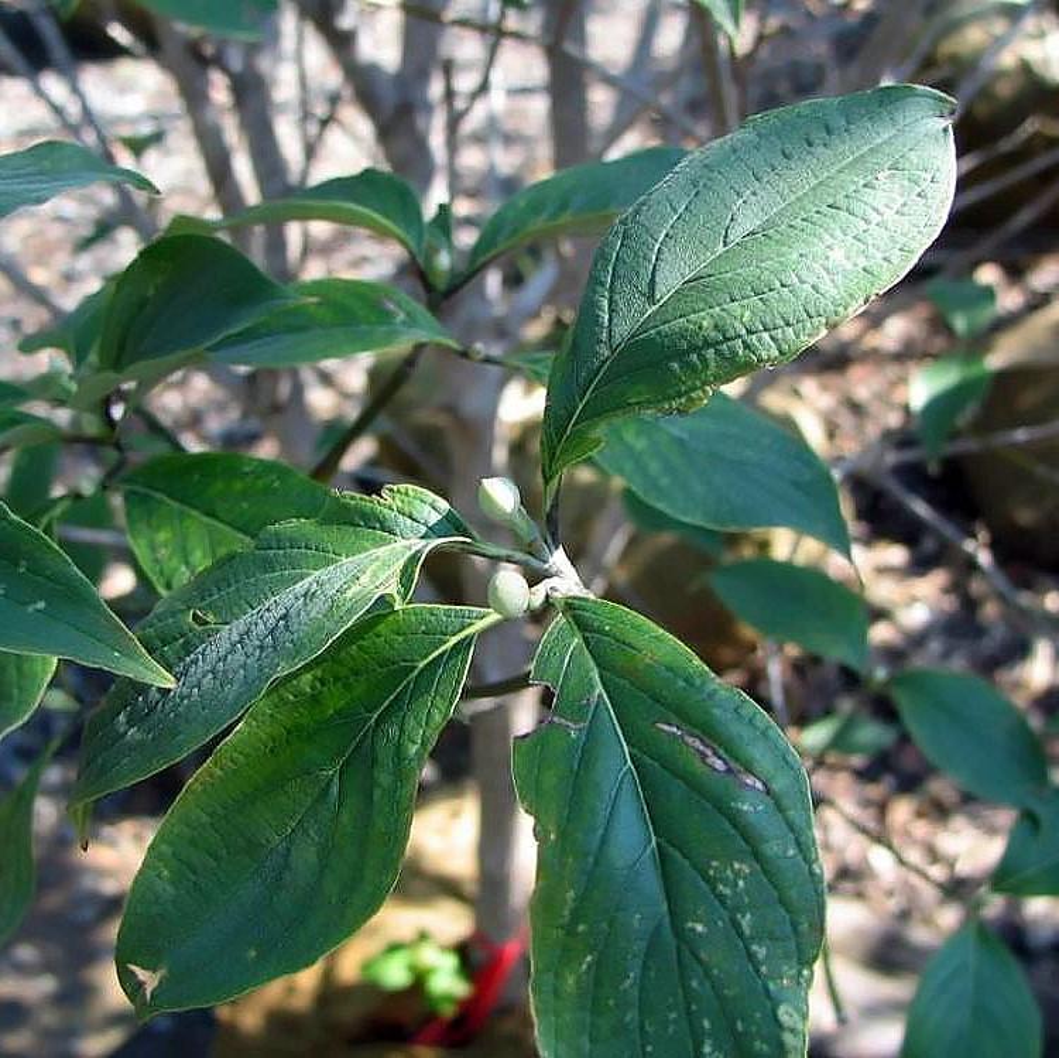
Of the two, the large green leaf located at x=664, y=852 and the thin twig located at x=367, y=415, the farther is the thin twig.
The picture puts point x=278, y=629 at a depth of 36 centimetres.
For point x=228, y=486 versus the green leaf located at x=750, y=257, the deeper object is point x=228, y=486.
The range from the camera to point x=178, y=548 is 44 centimetres.
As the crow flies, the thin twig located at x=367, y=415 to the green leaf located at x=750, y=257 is 15 centimetres.
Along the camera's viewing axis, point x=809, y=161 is 38 centimetres out.
